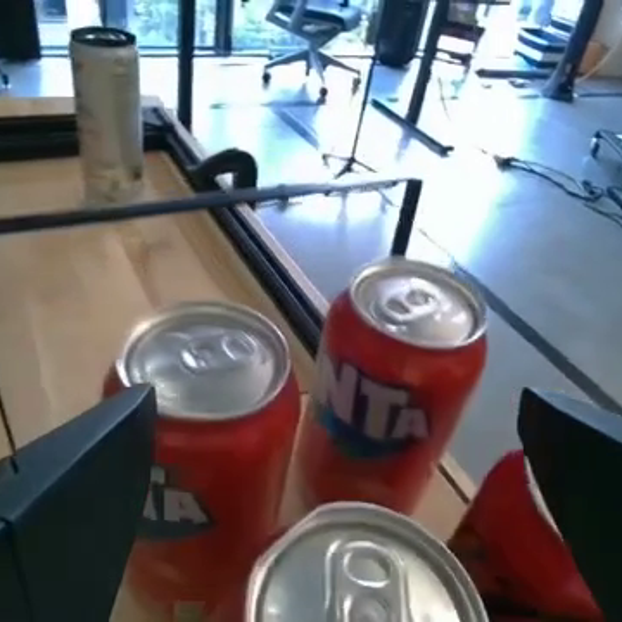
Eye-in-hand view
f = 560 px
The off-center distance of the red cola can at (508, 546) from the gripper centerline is 4.8 cm to the right.
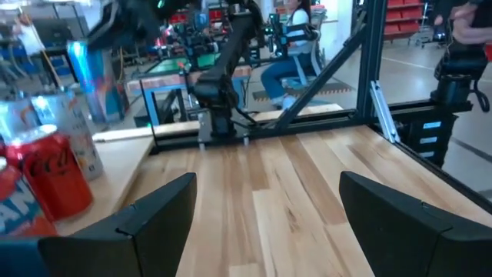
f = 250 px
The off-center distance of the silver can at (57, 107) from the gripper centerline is 30.4 cm to the left.
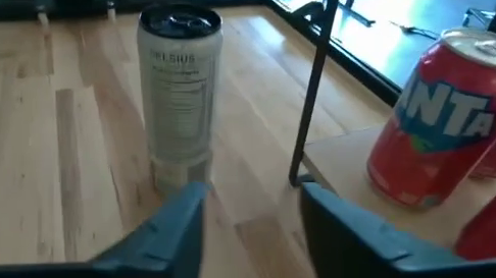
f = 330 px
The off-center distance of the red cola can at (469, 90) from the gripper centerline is 12.6 cm to the right.
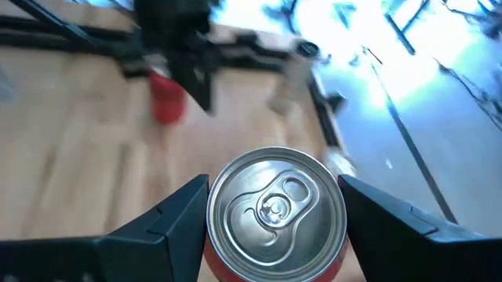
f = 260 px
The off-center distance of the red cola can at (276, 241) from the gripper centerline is 0.3 cm to the left.
